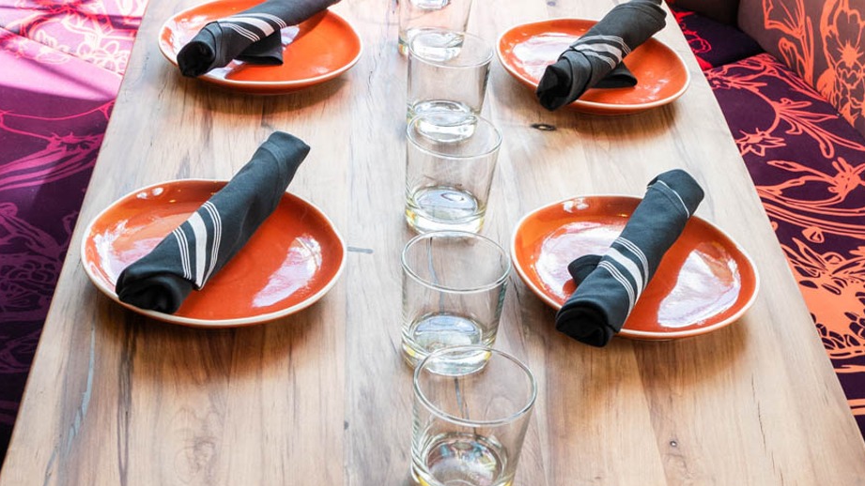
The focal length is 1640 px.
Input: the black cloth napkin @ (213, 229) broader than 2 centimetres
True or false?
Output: True
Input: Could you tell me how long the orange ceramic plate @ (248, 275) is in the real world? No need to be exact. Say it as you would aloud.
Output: Twenty centimetres
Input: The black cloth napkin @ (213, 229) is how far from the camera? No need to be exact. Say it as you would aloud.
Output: One hundred twenty-one centimetres
